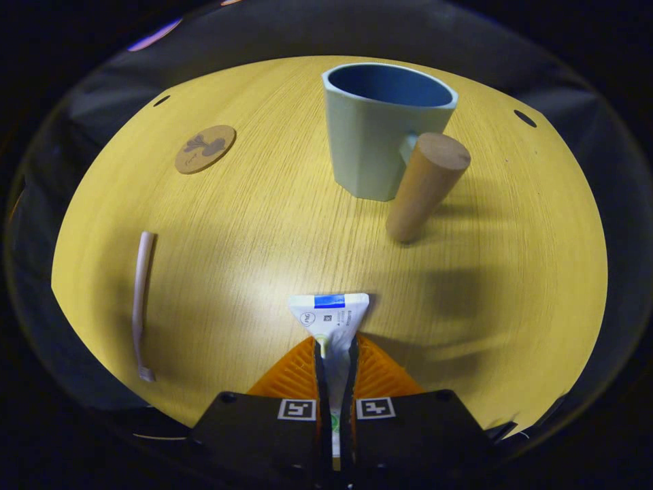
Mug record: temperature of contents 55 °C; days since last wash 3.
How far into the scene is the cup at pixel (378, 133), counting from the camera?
9.9 centimetres

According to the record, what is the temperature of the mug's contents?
55 °C

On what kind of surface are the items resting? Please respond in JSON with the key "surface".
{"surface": "light wood-grain tabletop"}

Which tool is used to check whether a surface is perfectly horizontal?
A spirit level

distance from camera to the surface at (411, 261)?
15.2 centimetres

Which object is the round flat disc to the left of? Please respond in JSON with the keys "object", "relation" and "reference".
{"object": "round flat disc", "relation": "to the left of", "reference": "mug"}

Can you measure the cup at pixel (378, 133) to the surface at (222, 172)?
16.4 centimetres

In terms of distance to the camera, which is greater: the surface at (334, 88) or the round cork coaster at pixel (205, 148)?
the round cork coaster at pixel (205, 148)

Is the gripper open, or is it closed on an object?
Closed on an object

